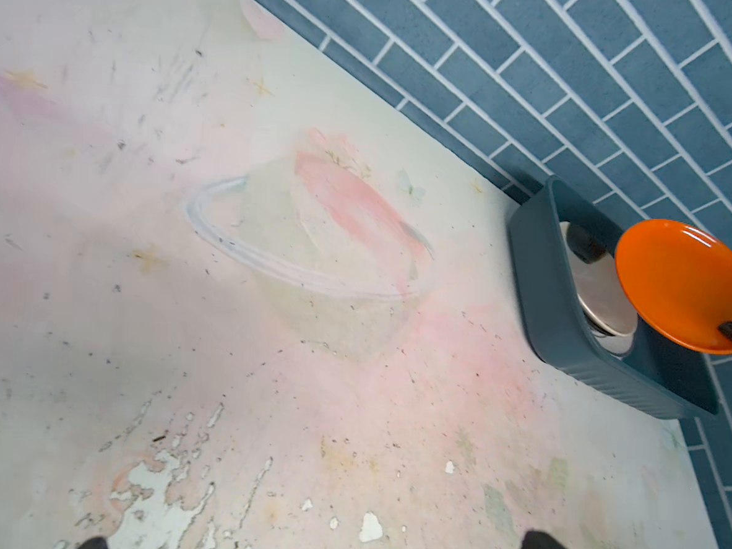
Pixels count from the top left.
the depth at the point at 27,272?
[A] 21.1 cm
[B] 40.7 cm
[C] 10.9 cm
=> [A]
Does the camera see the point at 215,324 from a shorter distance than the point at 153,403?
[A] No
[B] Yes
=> [A]
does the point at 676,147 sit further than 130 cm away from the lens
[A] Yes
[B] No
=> [B]
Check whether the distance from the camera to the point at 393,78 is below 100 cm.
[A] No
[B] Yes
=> [B]
